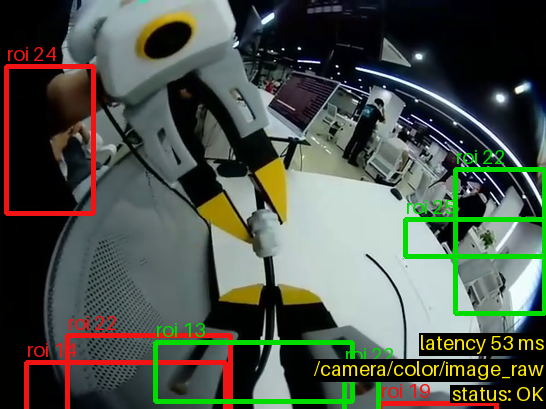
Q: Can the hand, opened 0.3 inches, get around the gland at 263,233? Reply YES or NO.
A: NO
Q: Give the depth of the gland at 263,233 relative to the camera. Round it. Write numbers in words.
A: Five inches
